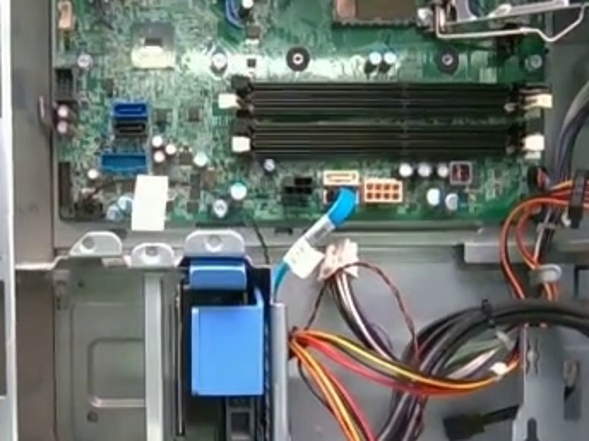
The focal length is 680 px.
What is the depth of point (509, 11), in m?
0.320
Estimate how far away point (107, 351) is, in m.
0.352
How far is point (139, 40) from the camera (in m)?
0.333
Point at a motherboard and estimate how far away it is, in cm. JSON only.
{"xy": [252, 55], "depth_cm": 33.5}
